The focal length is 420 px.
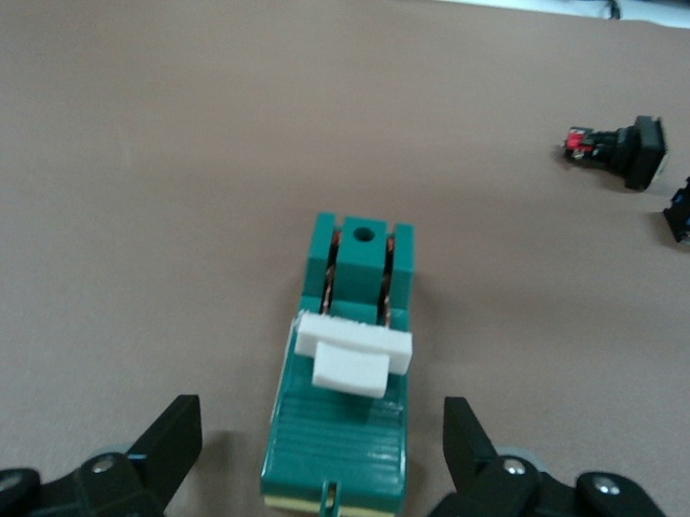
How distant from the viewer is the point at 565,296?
0.22m

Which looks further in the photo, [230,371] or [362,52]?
[362,52]

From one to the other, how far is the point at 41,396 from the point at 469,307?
18.8 centimetres

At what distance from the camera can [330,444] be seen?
12.6 centimetres

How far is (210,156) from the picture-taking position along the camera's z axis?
0.904 feet

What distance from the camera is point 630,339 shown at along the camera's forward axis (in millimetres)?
206

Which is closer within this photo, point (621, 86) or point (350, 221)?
point (350, 221)

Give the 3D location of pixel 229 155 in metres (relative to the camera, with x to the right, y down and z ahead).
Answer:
(-0.080, -0.072, 0.279)

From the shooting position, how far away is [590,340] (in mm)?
203

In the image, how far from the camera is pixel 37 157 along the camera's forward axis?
0.26m

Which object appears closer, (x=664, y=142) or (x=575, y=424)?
(x=575, y=424)

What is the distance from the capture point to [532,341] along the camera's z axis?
0.20m

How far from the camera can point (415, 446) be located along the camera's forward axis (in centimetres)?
16.0

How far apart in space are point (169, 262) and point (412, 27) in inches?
16.61

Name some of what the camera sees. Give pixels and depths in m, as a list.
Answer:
- switch [345,432]: 0.129 m
- white lever [354,354]: 0.132 m

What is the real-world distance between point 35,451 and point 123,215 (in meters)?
0.13

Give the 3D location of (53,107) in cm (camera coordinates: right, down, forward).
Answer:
(-21.3, -11.3, 29.8)

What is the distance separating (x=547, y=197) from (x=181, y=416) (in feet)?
0.84
